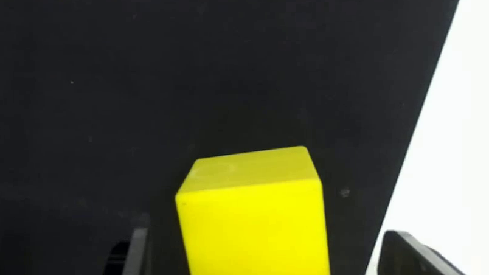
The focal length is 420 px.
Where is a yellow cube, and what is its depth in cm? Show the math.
Location: (256, 241)
Opposite edges: (183, 240), (325, 226)
Apparent size = sqrt((325 - 183)^2 + (240 - 226)^2) = 143 px
Real size: about 4.9 cm
Distance from the camera = focal length * real size / apparent size = 420 * 4.9 / 143 = 14.4 cm
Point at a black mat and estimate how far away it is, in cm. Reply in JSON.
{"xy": [13, 95], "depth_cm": 19.7}
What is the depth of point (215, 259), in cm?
15.0
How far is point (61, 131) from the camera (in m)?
0.198
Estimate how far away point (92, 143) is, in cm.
19.8
